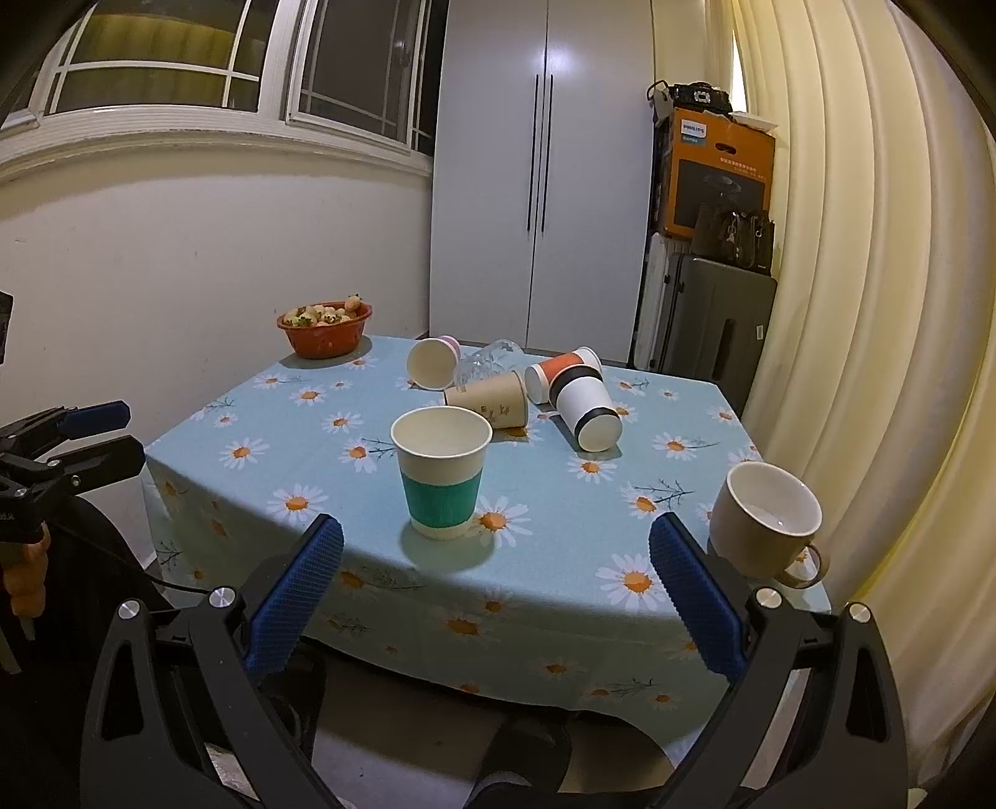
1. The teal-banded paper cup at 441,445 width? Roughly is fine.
Approx. 6 centimeters
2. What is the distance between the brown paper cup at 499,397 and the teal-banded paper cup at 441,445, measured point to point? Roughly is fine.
Approx. 13 centimeters
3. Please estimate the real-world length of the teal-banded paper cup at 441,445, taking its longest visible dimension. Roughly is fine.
Approx. 11 centimeters
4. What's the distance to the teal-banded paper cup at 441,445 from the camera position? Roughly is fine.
Approx. 31 centimeters
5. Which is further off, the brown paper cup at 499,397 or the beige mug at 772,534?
The brown paper cup
